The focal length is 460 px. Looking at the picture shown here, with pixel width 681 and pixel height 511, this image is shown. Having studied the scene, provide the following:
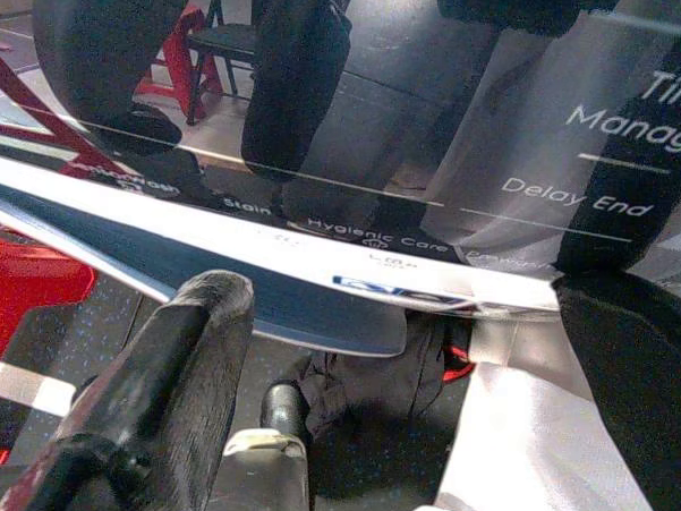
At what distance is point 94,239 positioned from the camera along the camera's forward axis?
169mm

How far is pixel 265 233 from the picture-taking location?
0.365 ft

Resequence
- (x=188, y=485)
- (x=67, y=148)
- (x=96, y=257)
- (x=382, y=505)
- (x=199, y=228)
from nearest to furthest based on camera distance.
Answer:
(x=188, y=485), (x=67, y=148), (x=199, y=228), (x=96, y=257), (x=382, y=505)

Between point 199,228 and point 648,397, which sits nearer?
point 648,397

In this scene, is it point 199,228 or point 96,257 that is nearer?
point 199,228

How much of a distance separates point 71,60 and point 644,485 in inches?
4.14

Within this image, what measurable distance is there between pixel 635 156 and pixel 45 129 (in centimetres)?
9.6

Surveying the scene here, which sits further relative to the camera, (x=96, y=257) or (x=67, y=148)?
(x=96, y=257)

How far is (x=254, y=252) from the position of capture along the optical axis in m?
0.143

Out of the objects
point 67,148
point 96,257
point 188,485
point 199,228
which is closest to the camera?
point 188,485

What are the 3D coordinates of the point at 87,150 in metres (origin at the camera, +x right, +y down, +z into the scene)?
(-0.048, -0.020, 0.086)

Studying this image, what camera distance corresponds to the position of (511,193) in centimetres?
7.0

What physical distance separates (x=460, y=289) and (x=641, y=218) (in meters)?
0.059

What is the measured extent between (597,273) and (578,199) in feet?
0.090

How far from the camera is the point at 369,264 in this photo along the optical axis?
0.382 ft

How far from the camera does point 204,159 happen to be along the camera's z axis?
7.9cm

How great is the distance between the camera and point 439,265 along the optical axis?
106 millimetres

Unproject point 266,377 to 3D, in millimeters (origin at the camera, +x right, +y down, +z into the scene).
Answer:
(-106, 176, 664)

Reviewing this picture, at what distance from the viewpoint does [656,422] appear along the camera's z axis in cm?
6.8

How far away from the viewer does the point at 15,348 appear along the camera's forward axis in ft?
2.236

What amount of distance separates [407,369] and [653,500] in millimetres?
546

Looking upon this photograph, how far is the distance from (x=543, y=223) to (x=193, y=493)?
2.71 inches

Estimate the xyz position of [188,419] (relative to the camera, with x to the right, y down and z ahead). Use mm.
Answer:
(-20, 22, 62)
